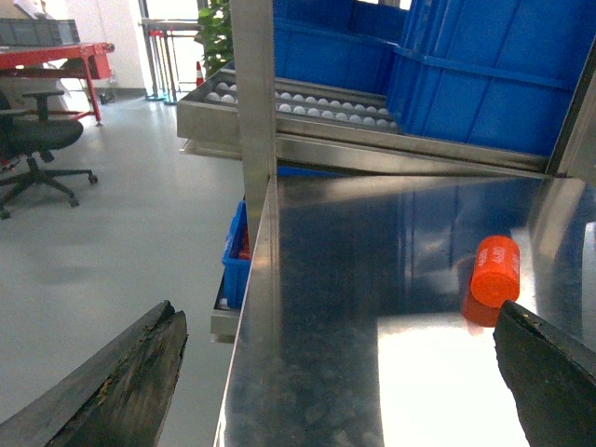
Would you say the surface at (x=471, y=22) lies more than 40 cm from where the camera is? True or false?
true
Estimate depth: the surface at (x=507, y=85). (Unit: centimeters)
74.9 cm
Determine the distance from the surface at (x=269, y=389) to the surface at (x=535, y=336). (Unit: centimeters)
26.6 cm
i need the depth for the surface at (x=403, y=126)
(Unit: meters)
0.858 m
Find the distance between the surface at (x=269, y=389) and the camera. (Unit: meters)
0.313 m
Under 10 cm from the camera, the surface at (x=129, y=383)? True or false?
true
